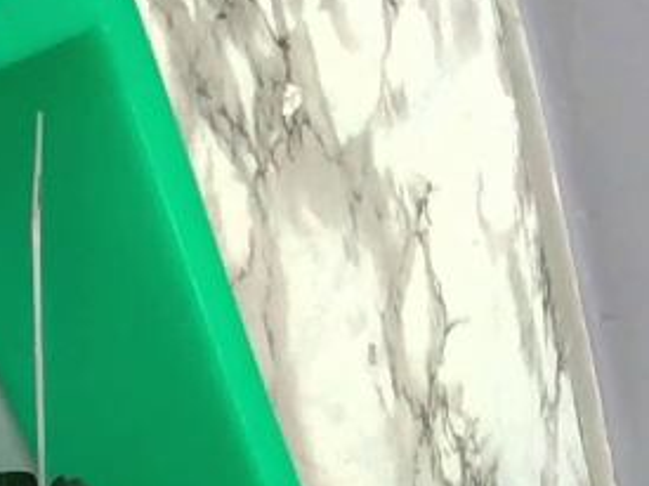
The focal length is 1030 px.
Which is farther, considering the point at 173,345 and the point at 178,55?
the point at 178,55

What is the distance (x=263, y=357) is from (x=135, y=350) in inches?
5.07

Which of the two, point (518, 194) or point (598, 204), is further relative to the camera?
point (598, 204)

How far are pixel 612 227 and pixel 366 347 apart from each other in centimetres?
17.8

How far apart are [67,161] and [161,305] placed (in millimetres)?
29

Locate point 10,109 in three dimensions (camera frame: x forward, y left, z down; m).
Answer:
(0.170, 0.053, -0.023)

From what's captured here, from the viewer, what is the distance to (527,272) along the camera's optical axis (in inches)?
17.88

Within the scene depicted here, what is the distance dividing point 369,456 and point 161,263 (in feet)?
0.659

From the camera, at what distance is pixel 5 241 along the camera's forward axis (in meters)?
0.186

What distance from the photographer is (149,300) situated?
175 millimetres

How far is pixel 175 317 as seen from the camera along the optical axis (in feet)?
0.571

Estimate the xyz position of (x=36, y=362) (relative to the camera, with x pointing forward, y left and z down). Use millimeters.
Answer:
(184, 53, 22)

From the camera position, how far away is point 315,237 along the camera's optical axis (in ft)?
1.098

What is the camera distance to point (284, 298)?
319 mm

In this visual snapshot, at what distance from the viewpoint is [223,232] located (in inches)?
11.71

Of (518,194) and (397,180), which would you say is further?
(518,194)

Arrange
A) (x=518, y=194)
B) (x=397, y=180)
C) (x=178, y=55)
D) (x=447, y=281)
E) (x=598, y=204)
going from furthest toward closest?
(x=598, y=204) → (x=518, y=194) → (x=447, y=281) → (x=397, y=180) → (x=178, y=55)

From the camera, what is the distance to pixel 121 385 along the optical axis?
18.8 centimetres

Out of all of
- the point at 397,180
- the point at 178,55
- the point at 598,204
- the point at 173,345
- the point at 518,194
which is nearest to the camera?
the point at 173,345

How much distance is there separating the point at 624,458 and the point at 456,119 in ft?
0.690

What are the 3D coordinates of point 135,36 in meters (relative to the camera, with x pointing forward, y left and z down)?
(0.161, 0.030, -0.032)

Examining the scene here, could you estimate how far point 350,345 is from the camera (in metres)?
0.347

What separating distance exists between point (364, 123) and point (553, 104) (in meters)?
0.146
